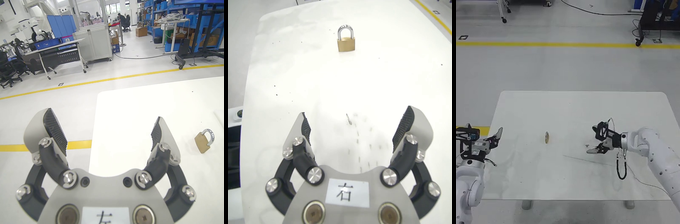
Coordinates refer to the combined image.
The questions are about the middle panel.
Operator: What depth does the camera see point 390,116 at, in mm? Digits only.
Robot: 190
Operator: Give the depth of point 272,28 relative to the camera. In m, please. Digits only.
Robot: 0.342
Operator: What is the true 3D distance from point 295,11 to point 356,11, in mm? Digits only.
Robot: 241
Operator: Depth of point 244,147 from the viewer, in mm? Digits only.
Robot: 214
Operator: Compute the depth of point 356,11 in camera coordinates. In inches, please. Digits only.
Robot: 12.3
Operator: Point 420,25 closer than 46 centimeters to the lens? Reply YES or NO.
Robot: YES.
